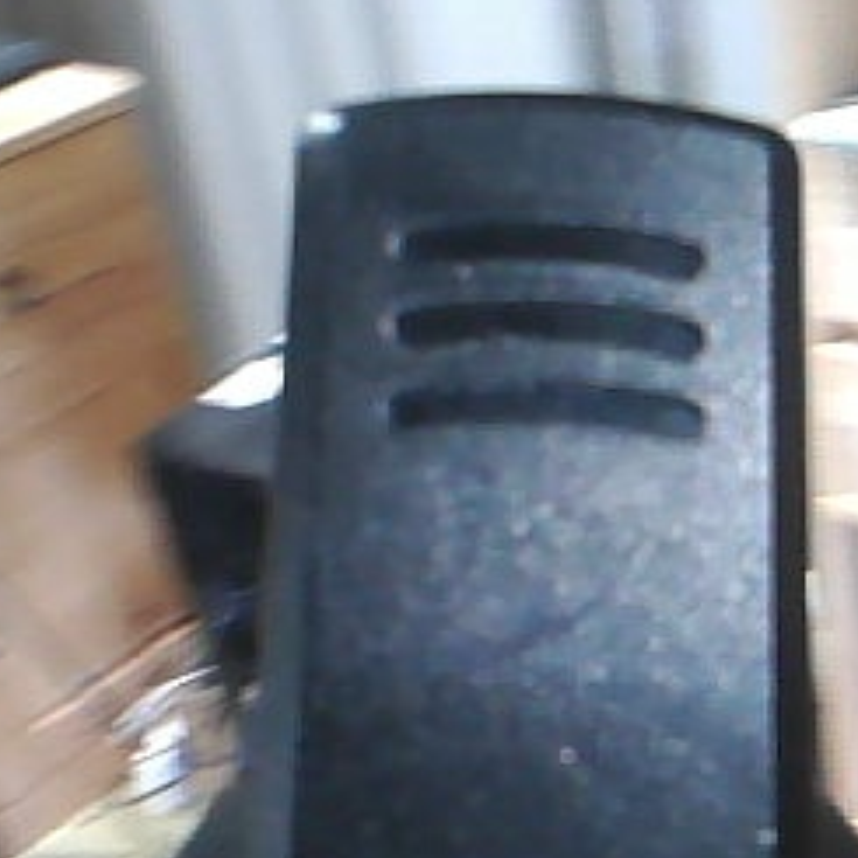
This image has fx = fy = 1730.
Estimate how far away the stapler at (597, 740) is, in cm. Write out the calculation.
Real size ≈ 3.2 cm
Endpoints: (253, 740), (810, 740)
Size in pixels = 810 − 253 = 557 px
Distance = focal length × real size ÷ size in pixels = 1730 × 3.2 ÷ 557 = 9.9 cm
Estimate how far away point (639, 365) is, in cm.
10.9
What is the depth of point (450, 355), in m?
0.103
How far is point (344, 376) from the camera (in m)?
0.106
